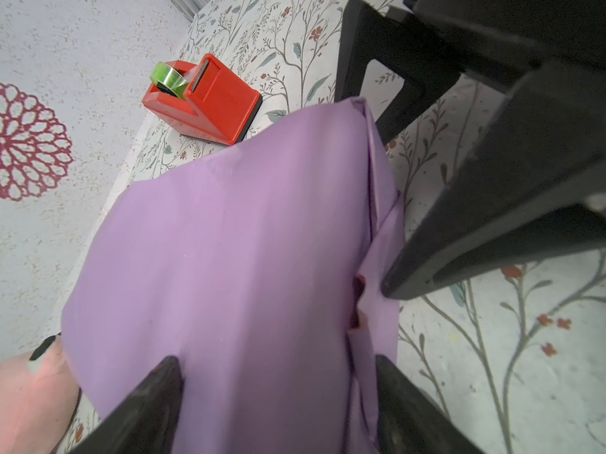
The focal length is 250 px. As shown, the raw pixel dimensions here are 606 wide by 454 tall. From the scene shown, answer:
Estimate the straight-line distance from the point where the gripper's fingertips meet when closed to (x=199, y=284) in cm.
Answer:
4.4

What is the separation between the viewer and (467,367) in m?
0.113

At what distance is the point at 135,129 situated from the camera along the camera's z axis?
19.84 inches

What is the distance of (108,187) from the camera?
1.510 feet

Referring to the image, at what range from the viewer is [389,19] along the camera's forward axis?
0.115 metres

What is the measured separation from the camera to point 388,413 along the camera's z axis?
0.083m

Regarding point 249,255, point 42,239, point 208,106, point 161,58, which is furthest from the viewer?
point 161,58

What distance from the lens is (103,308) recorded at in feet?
0.445

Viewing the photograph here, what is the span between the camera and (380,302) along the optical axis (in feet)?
0.357

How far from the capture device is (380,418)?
0.293 feet

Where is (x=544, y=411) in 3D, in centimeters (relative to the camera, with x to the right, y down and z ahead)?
(8.4, 6.0, 9.9)

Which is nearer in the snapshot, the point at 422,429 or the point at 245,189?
the point at 422,429

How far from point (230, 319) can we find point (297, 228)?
1.51 inches

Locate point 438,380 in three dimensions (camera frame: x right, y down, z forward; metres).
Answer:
(0.057, 0.061, 0.116)

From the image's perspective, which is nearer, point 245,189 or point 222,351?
point 222,351

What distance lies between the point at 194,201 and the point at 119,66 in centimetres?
55.8

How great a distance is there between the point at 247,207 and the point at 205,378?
6.1cm

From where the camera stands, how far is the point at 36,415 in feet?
0.731

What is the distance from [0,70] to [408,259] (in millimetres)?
613

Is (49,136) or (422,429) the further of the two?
(49,136)

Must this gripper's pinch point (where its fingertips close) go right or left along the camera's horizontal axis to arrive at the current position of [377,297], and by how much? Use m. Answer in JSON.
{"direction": "right", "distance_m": 0.039}

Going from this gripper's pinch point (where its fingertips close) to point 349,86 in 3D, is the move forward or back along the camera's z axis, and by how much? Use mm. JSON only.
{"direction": "forward", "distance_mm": 31}

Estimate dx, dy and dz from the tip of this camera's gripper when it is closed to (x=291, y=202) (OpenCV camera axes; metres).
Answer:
(0.005, -0.059, 0.003)

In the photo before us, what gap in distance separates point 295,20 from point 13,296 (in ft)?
1.803

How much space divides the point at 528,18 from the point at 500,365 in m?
0.108

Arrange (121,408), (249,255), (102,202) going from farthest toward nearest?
(102,202) > (249,255) > (121,408)

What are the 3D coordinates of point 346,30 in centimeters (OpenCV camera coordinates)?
(1.9, -8.5, 11.9)
